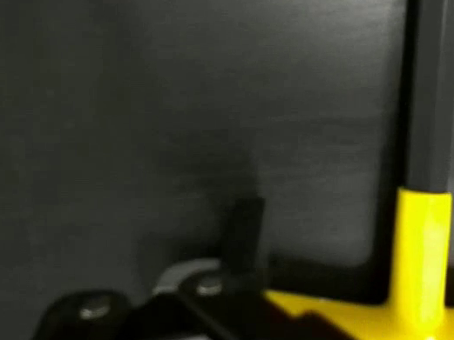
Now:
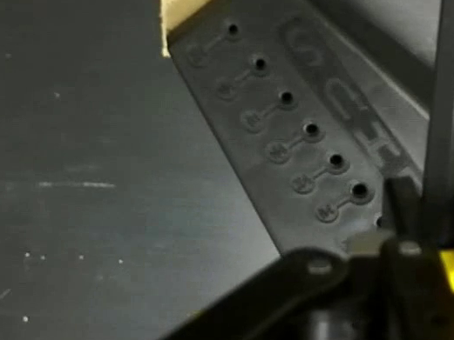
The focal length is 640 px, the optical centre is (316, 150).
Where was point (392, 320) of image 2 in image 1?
on the gripper
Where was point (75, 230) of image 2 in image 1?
out of view
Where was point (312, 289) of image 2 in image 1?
on the gripper
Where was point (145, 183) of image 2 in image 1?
out of view
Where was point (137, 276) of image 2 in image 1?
out of view
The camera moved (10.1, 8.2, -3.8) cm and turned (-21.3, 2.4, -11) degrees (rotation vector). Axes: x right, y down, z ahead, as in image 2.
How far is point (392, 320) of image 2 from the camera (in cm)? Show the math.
Match in image 1: it moves with the camera, so can't triangulate
Depth ≈ 10.3 cm
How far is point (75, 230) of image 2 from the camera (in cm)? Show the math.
Match in image 1: out of view, so can't triangulate
Depth ≈ 30.0 cm
